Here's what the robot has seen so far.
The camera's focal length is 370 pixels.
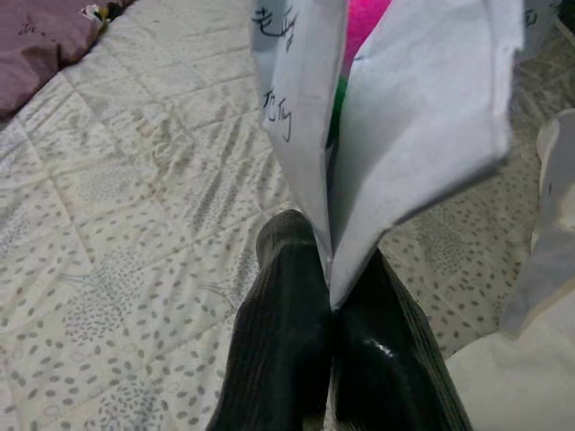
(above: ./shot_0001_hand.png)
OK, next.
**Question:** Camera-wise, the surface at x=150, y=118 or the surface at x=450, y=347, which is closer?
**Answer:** The surface at x=450, y=347.

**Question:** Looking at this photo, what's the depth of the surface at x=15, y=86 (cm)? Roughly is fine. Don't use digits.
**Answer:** Fifty-seven centimetres.

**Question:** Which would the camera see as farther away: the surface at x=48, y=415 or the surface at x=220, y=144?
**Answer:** The surface at x=220, y=144.

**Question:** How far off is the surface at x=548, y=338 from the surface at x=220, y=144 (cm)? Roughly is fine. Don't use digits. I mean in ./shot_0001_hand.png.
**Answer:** Forty-five centimetres.

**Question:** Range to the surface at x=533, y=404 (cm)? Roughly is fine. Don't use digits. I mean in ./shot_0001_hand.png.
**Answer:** Twenty-eight centimetres.

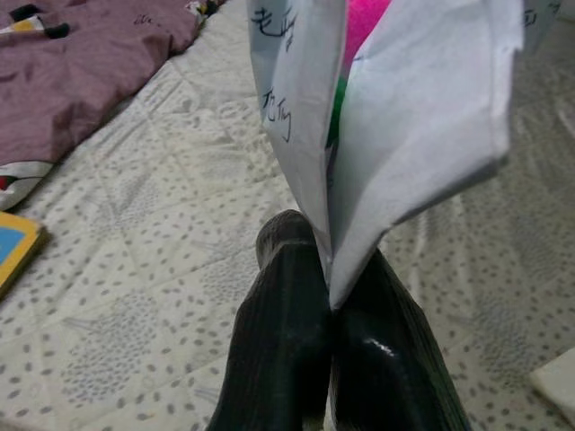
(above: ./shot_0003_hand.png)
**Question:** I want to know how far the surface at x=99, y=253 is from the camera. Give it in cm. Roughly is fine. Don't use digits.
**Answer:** Forty centimetres.

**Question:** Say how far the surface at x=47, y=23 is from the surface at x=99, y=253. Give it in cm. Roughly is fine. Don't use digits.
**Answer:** Fifty-three centimetres.

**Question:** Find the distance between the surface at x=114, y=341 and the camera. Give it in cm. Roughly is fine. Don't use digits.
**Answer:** Thirty-five centimetres.

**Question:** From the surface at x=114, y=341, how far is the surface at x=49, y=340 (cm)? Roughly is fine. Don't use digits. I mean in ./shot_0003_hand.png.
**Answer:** Six centimetres.

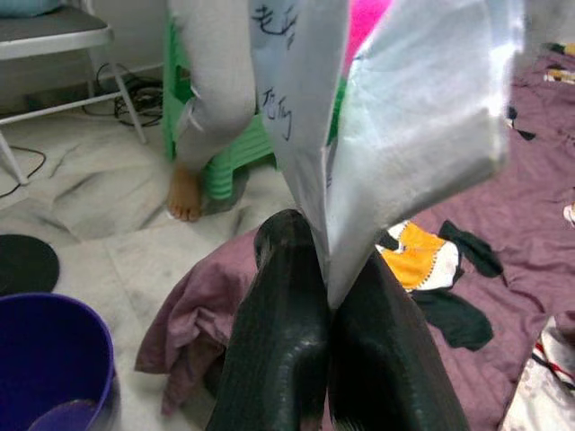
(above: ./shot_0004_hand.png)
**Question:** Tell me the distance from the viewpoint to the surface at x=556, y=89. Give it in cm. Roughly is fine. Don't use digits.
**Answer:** One hundred centimetres.

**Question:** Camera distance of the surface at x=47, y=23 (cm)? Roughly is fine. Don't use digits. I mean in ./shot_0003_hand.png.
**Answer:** Sixty-seven centimetres.

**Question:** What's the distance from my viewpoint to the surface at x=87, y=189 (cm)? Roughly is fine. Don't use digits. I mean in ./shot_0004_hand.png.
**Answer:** One hundred eleven centimetres.

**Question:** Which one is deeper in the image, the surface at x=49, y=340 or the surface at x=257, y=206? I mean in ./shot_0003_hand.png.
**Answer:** The surface at x=257, y=206.

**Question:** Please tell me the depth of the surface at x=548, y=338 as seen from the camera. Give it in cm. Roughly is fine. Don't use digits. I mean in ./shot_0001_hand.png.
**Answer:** Twenty-nine centimetres.

